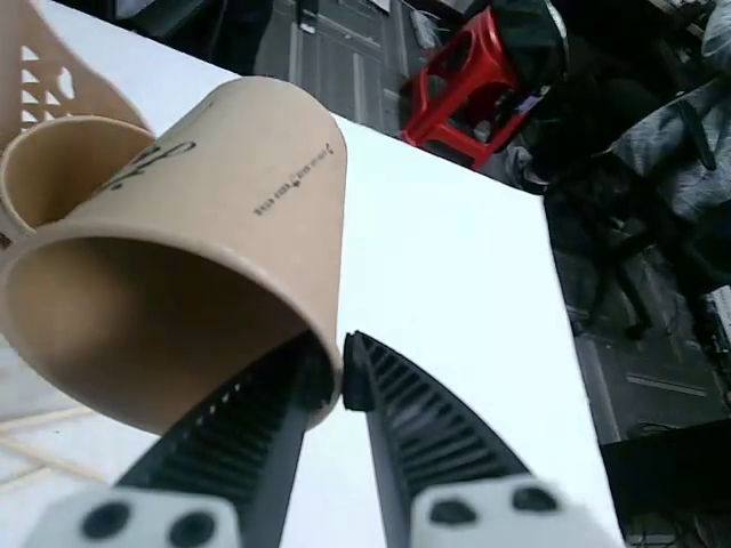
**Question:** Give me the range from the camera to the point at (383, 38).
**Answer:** 2.00 meters

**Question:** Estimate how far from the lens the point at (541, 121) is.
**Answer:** 2.01 meters

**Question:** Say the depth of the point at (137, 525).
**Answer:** 0.07 meters

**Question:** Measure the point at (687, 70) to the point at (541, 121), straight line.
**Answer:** 0.52 meters

